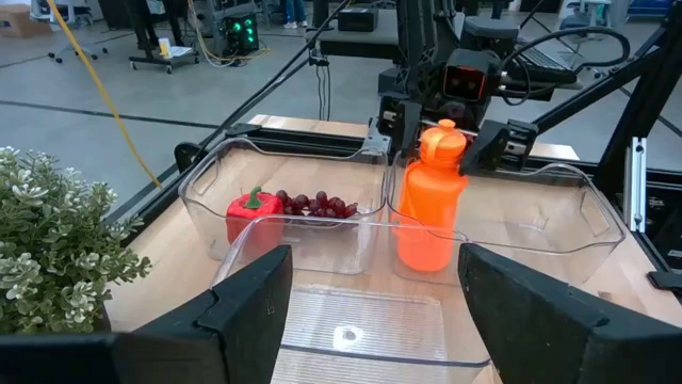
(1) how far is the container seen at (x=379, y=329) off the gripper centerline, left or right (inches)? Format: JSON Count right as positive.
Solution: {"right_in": 1.2}
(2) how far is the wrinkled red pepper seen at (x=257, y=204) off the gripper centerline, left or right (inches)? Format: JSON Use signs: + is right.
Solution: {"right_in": -4.8}
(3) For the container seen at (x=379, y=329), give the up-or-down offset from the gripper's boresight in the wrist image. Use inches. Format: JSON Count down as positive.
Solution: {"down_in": 8.6}
